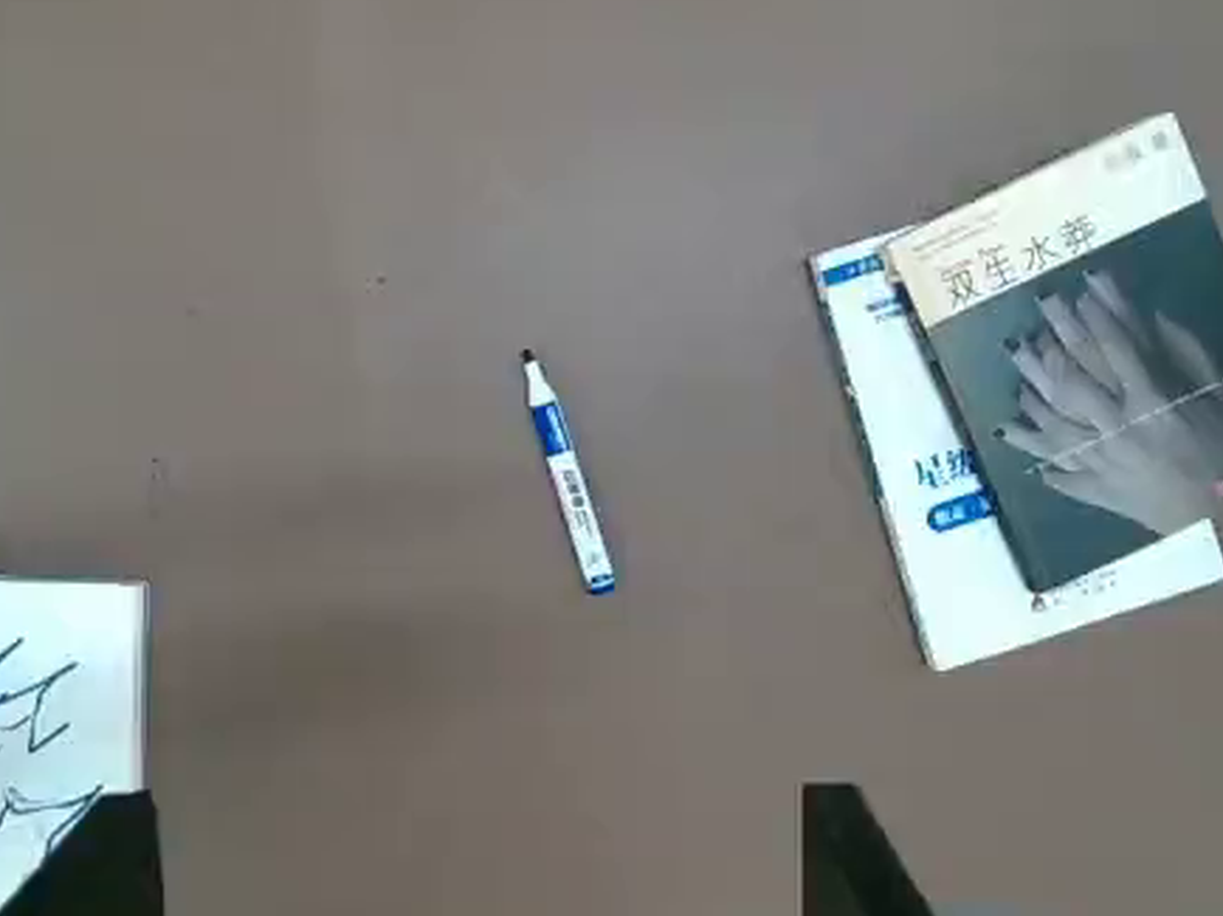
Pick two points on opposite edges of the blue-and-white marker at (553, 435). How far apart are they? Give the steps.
True size ~ 13.6 cm
Opposite edges: (527, 350), (603, 592)
Apparent size = sqrt((603 - 527)**2 + (592 - 350)**2) = 254 px
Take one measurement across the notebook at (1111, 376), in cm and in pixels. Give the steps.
True size ~ 20.8 cm
Opposite edges: (1025, 175), (1177, 527)
Apparent size = sqrt((1177 - 1025)**2 + (527 - 175)**2) = 383 px
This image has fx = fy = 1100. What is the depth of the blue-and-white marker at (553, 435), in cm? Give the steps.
Depth = focal length * true size / apparent size = 1100 * 13.6 / 254 = 58.9 cm
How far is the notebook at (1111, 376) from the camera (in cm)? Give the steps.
Depth = focal length * true size / apparent size = 1100 * 20.8 / 383 = 59.7 cm
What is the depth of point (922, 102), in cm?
59.2
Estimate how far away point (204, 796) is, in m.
0.597
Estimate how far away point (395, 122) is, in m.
0.582
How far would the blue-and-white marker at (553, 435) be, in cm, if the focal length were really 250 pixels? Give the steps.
Depth = focal length * true size / apparent size = 250 * 13.6 / 254 = 13.4 cm
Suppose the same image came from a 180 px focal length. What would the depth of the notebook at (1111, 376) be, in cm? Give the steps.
Depth = focal length * true size / apparent size = 180 * 20.8 / 383 = 9.8 cm
